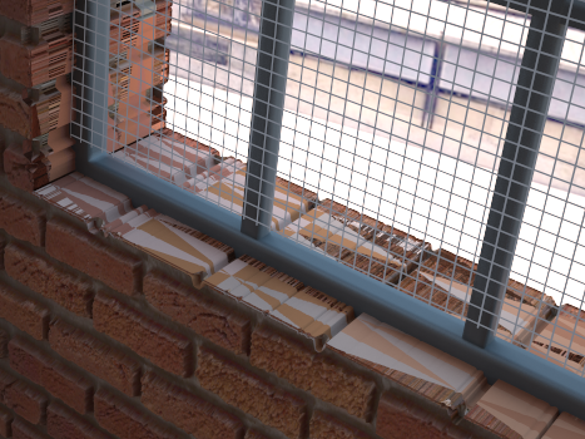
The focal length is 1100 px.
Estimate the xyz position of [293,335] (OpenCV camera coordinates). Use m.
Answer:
(0.00, 0.13, 1.26)

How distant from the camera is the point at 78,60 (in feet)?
4.58

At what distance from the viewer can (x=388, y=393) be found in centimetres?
121

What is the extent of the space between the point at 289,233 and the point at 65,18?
39 cm

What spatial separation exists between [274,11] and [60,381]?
0.66 metres

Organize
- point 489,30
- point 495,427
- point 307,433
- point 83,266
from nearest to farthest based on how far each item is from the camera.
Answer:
point 495,427, point 307,433, point 83,266, point 489,30

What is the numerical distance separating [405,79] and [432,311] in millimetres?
3838

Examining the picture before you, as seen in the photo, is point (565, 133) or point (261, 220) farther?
point (565, 133)

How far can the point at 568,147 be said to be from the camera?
4.81 metres

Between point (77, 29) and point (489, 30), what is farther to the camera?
point (489, 30)

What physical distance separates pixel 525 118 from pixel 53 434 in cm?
89

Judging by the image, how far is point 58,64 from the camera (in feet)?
4.51

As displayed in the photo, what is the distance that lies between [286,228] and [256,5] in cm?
389

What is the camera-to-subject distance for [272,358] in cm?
129

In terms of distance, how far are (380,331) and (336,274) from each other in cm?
9

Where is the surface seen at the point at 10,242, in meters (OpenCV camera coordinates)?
(-0.39, 0.03, 1.51)

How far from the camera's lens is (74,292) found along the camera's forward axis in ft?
4.78

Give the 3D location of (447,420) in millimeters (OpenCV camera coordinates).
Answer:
(162, 209, 1173)

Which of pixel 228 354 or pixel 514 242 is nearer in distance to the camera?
pixel 514 242

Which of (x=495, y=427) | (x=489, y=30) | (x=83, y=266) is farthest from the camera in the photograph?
(x=489, y=30)

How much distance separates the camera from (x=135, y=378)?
145 cm

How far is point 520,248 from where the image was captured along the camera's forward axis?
5.13 m

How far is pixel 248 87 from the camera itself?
5383 mm
